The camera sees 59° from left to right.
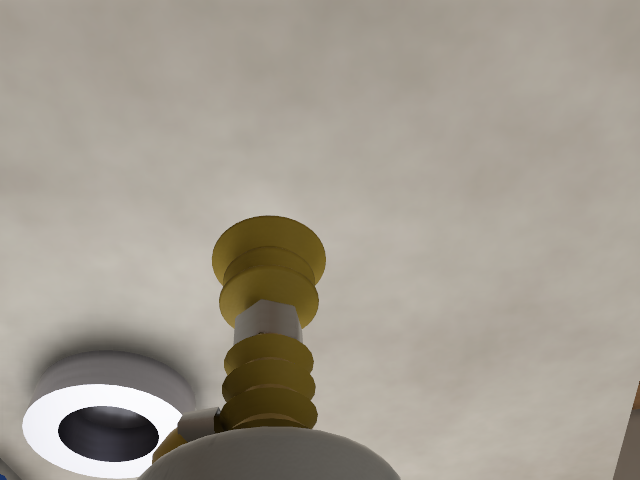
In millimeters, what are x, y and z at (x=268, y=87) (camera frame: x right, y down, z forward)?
(-18, -53, 195)

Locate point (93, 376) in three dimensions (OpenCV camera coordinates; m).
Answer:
(-0.104, 0.062, 0.258)

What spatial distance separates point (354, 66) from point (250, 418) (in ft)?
0.457

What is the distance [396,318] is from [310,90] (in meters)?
0.123

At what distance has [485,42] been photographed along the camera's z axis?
19.1cm

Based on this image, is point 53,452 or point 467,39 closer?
point 467,39

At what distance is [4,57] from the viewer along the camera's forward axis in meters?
0.183

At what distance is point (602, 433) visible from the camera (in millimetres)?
345

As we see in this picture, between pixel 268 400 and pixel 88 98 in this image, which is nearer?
pixel 268 400

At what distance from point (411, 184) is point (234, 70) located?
0.081 meters

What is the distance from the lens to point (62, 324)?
258 millimetres

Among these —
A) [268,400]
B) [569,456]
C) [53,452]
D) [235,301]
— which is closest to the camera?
[268,400]

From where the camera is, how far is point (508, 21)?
0.187 meters

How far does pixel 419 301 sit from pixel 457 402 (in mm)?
86

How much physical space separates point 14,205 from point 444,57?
170mm

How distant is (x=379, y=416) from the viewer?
1.045ft

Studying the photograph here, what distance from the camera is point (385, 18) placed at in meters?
0.184

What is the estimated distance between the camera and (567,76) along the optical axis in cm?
20.0

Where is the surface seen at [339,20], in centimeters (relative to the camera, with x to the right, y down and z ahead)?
(0.6, -7.1, 18.3)

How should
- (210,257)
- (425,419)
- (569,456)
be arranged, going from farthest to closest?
(569,456)
(425,419)
(210,257)

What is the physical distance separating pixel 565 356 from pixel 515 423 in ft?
0.197

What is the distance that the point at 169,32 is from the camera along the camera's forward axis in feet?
0.597

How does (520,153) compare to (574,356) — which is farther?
(574,356)
